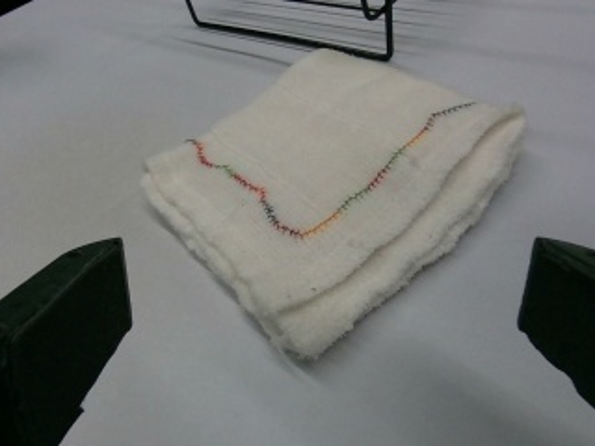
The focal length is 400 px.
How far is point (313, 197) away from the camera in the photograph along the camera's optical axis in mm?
180

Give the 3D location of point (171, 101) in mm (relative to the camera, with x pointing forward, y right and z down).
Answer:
(282, -89, -86)

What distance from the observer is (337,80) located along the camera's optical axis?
233mm

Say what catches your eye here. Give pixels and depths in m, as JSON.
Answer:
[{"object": "towel", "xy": [330, 196], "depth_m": 0.179}]

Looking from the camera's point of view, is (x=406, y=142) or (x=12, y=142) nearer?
(x=406, y=142)

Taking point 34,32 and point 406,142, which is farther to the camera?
point 34,32

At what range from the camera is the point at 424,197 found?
0.553ft

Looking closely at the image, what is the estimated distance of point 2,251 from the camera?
0.694ft

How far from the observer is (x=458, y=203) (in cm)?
16.5

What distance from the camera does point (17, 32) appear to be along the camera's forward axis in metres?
0.454

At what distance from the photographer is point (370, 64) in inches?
9.31

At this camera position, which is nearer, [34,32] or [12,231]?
[12,231]

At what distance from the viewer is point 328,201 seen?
0.177 metres

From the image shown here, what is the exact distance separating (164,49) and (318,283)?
0.922ft

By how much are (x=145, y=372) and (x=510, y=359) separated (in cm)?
12.8

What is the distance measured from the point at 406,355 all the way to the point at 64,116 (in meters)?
0.296

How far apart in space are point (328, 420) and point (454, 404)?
40mm

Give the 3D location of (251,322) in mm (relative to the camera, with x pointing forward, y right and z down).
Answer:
(157, -18, 39)
